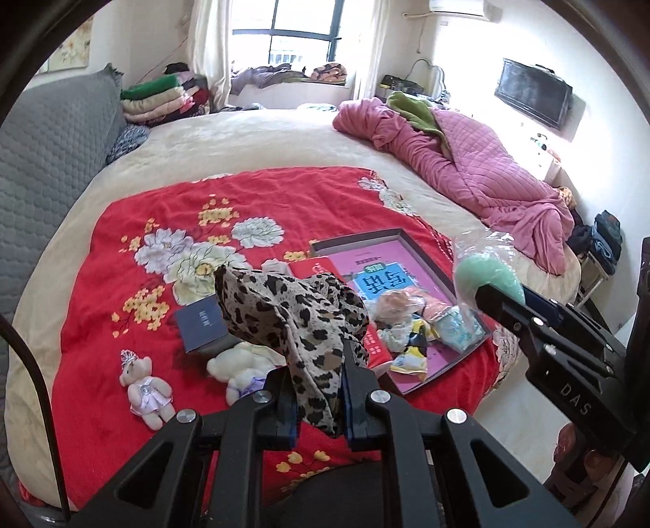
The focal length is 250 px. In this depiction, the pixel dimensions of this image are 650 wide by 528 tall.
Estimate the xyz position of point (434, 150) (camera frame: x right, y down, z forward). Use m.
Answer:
(0.474, -0.568, 0.877)

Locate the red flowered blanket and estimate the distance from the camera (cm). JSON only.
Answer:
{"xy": [135, 308], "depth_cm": 33.9}

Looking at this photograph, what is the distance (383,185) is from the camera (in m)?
0.74

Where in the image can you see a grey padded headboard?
(49, 163)

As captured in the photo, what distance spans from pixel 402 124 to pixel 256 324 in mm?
1169

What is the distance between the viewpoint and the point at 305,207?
590 mm

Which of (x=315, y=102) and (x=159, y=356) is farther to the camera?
(x=315, y=102)

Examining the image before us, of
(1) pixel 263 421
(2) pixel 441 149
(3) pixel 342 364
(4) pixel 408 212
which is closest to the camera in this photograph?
(1) pixel 263 421

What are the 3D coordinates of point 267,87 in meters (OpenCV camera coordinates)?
(-0.614, -2.185, 2.086)

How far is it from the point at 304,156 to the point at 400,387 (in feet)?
2.70

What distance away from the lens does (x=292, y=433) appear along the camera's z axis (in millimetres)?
68

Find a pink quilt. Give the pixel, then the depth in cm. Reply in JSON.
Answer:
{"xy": [467, 163], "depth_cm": 79.5}

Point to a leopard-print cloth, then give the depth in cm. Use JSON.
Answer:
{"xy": [292, 312], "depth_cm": 9.3}

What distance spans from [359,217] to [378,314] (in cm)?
30.6

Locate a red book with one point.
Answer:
(317,269)

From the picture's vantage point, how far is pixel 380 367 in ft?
0.87

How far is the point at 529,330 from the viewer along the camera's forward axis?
10.1 centimetres

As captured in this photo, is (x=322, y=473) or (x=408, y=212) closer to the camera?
(x=322, y=473)

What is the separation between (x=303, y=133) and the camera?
3.467 feet

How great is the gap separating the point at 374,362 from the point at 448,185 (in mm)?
788

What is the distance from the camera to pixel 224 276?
0.323 ft

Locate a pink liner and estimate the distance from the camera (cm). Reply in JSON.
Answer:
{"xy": [406, 259], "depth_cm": 50.4}

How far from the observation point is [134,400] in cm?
22.2
